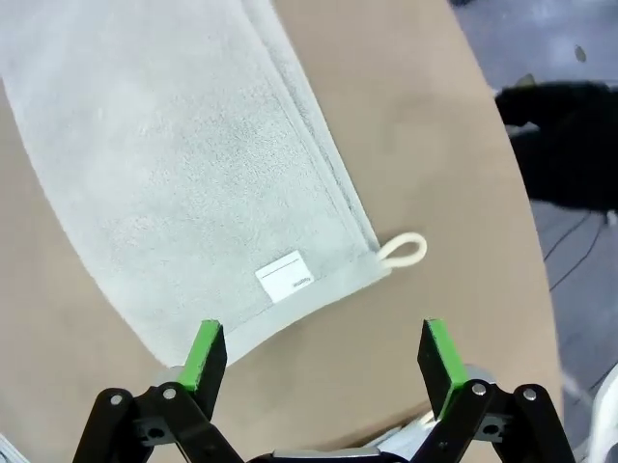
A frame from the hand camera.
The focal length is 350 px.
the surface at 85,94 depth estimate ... 0.18 meters.
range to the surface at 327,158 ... 0.21 meters.
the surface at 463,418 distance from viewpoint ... 0.08 meters.
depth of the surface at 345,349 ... 0.25 meters.
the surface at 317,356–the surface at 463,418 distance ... 0.18 meters.
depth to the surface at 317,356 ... 0.25 meters.
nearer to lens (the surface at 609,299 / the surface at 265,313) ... The surface at 265,313.
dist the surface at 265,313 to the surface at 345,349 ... 0.07 meters.
